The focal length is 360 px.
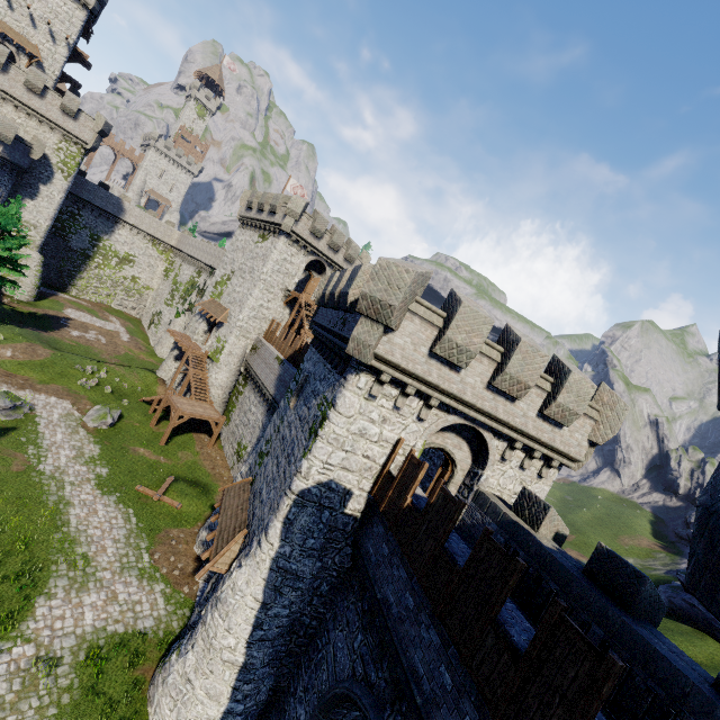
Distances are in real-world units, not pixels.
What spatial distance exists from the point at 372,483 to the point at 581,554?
2414 inches

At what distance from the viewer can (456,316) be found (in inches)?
438

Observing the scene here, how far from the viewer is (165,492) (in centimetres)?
2322

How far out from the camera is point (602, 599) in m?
8.59

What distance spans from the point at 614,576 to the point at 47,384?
3676 cm

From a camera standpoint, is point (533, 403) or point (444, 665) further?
point (533, 403)

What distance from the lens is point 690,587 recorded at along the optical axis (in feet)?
8.63

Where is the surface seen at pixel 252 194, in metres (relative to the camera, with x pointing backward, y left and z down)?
(-37.78, 11.28, -17.41)

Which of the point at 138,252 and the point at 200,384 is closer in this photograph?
the point at 200,384

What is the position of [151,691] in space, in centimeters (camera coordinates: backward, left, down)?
(-1260, 730, 1160)

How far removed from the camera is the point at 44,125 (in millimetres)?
39344

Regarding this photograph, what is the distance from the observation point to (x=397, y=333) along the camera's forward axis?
11289mm

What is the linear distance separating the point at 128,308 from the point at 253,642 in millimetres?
59216

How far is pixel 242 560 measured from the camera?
1251 cm

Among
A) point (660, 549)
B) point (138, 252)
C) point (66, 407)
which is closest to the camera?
point (66, 407)

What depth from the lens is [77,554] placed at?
16.3 metres

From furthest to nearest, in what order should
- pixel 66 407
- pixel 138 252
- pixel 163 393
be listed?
pixel 138 252 > pixel 163 393 > pixel 66 407

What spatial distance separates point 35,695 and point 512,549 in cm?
1552

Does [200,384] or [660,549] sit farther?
[660,549]

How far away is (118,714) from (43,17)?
68.6 m

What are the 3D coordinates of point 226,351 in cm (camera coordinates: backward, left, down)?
(-3409, 1263, -80)

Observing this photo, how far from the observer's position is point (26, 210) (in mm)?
40875

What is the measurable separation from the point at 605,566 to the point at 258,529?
35.6ft
